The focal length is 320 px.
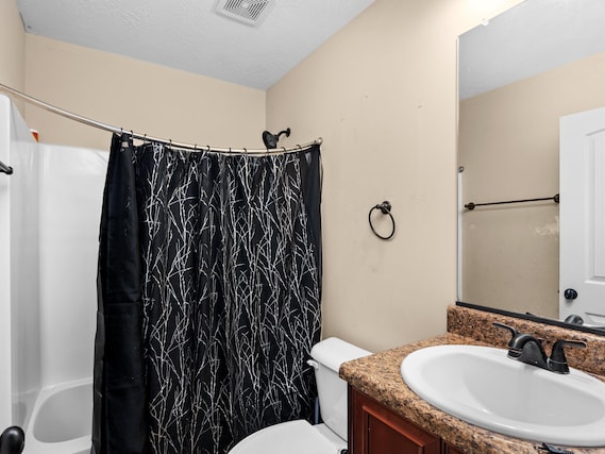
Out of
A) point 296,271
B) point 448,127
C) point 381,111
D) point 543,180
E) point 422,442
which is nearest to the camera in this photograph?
point 422,442

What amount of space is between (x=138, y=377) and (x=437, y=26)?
1.98 m

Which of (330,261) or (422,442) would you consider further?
(330,261)

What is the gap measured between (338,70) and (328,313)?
1.44 metres

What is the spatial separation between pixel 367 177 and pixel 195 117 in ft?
4.73

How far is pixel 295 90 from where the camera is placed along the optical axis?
2286 mm

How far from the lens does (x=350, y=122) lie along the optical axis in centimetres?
180

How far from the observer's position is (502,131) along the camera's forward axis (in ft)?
3.91

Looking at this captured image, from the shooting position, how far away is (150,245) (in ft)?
4.90

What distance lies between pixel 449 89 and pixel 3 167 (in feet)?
5.31

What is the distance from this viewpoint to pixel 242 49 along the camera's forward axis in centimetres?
206

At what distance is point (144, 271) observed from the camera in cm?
148

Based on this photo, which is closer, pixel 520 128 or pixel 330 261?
pixel 520 128

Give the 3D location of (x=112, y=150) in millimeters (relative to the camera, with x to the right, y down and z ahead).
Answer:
(-862, -346, 1434)

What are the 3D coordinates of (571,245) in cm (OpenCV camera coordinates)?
(82, 6, 102)

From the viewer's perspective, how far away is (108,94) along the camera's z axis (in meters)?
2.07

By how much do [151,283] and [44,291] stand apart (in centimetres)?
91

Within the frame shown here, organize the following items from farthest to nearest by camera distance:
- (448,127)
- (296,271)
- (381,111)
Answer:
(296,271)
(381,111)
(448,127)

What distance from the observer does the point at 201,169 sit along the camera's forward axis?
65.7 inches

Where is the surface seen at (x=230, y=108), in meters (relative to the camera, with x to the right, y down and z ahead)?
(-0.57, -0.93, 2.53)

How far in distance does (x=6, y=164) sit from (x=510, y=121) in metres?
1.79

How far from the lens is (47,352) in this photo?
1869 mm

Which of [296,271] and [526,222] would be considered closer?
[526,222]
